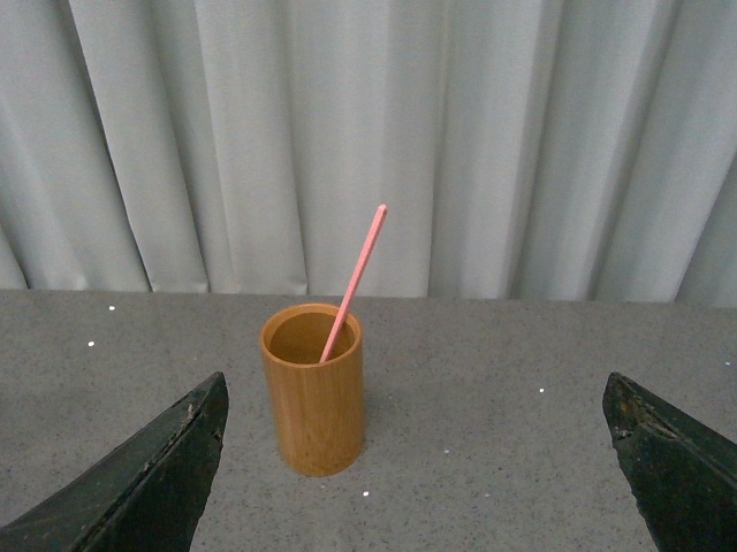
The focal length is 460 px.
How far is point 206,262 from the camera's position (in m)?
0.647

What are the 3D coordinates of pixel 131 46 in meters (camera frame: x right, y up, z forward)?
(-0.250, 0.248, 0.479)

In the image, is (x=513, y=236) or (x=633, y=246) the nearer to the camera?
(x=513, y=236)

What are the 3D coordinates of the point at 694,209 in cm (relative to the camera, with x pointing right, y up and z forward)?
(41.6, 9.2, 57.9)

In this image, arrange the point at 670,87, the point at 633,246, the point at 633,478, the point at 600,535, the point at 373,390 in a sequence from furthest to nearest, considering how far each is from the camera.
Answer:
the point at 633,246 → the point at 670,87 → the point at 373,390 → the point at 600,535 → the point at 633,478

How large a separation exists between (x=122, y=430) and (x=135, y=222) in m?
0.269

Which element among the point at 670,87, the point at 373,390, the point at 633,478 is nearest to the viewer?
the point at 633,478

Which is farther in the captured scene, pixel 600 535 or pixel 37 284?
pixel 37 284

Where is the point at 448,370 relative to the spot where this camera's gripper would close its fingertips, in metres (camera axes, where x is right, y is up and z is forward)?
(0.081, -0.078, 0.414)

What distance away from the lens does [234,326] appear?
584mm

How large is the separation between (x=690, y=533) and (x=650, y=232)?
2.140 feet

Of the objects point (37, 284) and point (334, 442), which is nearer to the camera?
point (334, 442)

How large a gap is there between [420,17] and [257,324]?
15.76 inches

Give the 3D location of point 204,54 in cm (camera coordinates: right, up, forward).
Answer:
(-17.1, 23.6, 47.2)

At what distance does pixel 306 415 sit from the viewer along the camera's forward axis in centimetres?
35.9

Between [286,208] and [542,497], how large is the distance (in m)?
0.421

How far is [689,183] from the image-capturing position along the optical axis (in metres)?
0.570

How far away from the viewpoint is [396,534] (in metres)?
0.356

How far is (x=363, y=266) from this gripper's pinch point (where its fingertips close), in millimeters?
278

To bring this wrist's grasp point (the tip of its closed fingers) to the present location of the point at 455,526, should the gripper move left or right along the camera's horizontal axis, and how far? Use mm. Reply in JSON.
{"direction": "right", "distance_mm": 61}

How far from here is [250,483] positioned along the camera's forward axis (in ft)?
1.288

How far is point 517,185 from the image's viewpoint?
0.566 metres

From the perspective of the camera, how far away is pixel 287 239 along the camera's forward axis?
60.3 cm

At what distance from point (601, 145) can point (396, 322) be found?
13.05 inches

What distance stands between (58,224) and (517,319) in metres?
0.623

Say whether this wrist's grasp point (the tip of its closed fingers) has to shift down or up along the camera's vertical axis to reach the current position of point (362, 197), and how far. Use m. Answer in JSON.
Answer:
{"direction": "up", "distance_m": 0.129}

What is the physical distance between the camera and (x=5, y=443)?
43.0cm
